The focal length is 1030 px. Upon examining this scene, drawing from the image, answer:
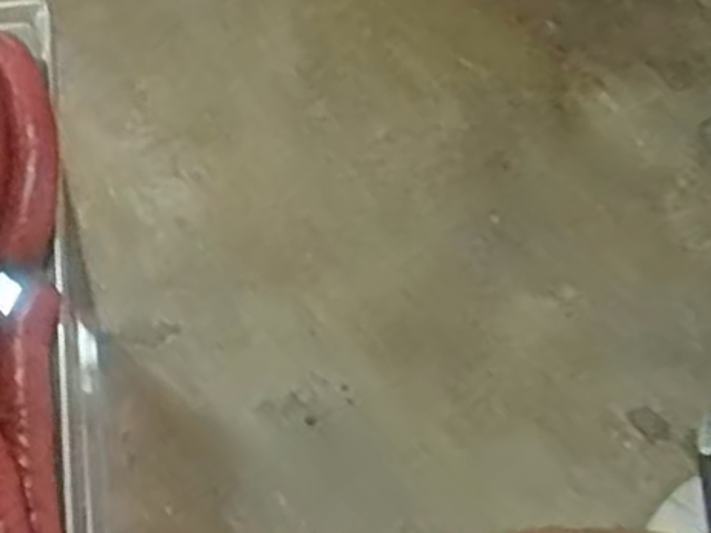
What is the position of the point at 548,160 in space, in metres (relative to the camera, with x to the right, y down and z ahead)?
(0.328, -0.190, 1.936)

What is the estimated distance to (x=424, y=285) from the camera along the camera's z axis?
1796 mm

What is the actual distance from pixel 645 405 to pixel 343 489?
50.7cm

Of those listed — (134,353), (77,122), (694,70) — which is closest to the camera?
(134,353)

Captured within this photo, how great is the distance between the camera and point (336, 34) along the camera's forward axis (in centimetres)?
193.2

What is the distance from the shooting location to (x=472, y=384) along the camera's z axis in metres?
1.731

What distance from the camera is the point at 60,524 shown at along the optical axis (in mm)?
717

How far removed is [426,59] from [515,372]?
610mm

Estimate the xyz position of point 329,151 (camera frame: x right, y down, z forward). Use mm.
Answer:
(-51, -206, 1867)

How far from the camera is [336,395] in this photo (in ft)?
5.453

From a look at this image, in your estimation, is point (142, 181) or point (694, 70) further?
point (694, 70)

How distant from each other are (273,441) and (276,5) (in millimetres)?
820

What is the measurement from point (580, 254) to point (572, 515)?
1.447 ft

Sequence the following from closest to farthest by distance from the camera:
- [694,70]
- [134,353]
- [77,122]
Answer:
1. [134,353]
2. [77,122]
3. [694,70]

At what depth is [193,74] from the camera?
6.131 feet

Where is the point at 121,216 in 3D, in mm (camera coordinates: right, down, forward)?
(-403, -85, 1743)

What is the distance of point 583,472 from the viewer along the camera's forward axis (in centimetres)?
170.2

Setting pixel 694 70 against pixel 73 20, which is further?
pixel 694 70

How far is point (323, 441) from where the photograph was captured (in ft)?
5.323

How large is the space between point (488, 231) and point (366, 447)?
456 millimetres

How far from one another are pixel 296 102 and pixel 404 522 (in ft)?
2.475

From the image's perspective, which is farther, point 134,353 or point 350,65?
point 350,65

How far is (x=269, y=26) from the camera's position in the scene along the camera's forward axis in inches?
74.77
